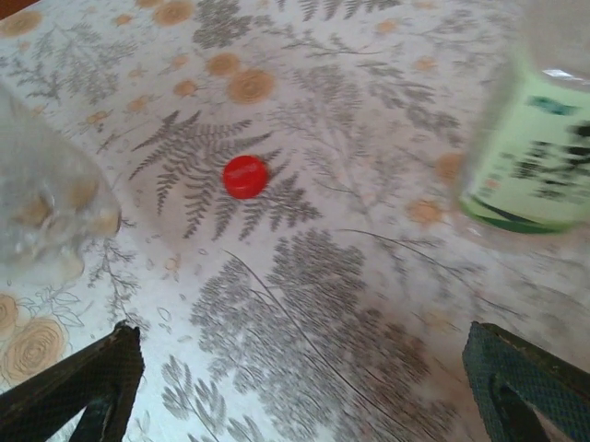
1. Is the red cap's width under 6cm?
yes
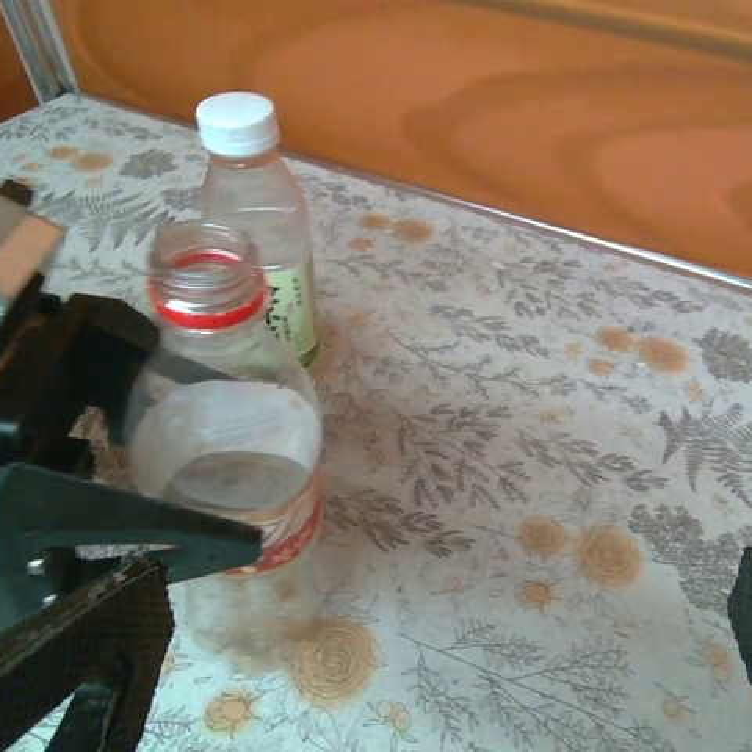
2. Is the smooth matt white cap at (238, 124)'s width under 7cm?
yes
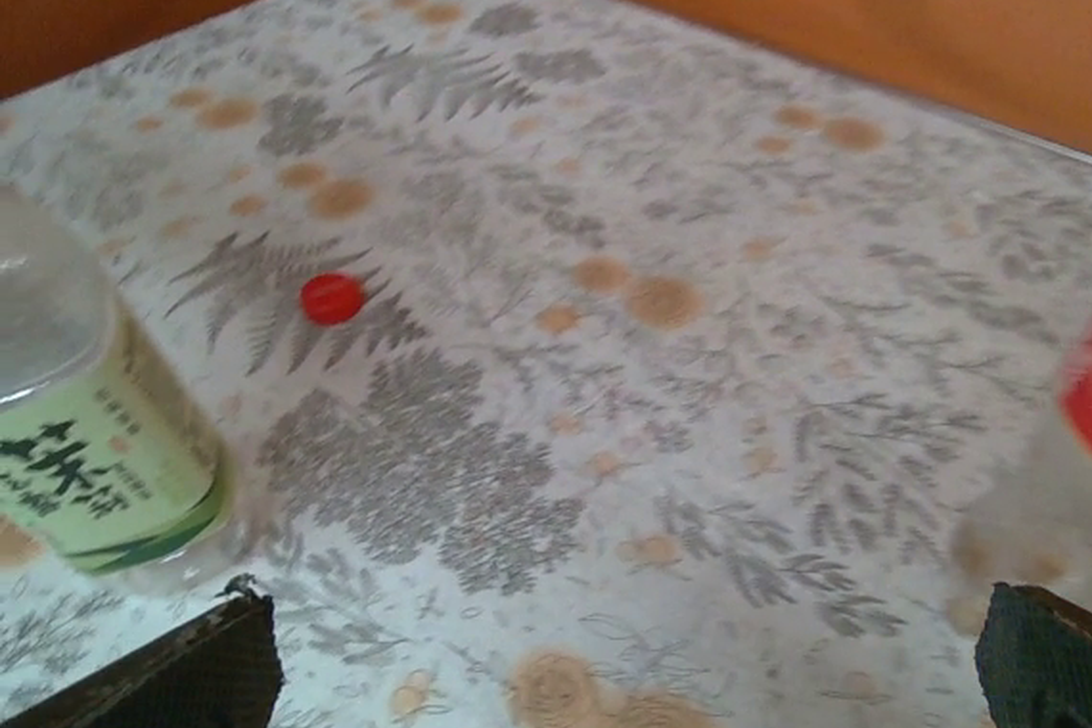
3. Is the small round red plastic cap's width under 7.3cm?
yes
